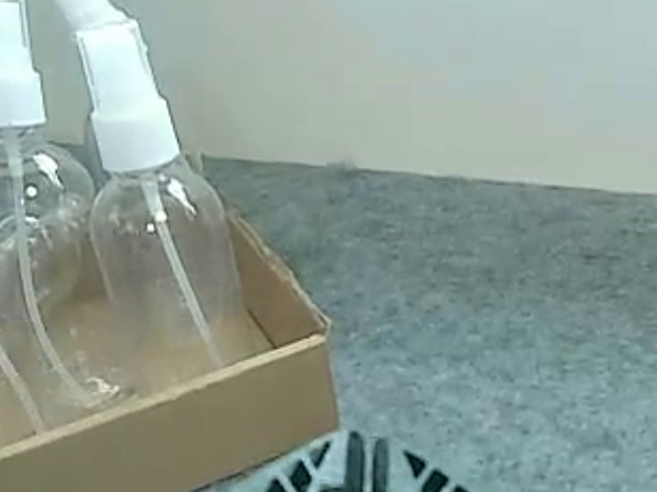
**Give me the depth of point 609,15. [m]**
0.426 metres

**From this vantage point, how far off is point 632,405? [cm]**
32.1 centimetres

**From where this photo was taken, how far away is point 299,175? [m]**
0.528 metres

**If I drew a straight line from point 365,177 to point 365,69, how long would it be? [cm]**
5.7 centimetres

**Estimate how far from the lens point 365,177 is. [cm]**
51.4 centimetres

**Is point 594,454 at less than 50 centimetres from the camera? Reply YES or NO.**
YES

